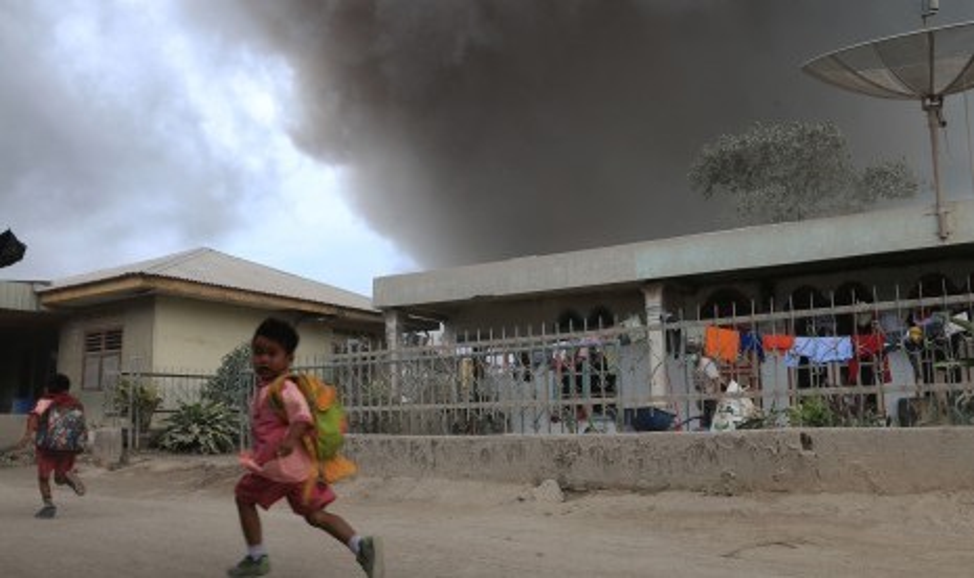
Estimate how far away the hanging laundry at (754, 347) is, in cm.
814.8
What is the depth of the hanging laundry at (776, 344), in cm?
817.2
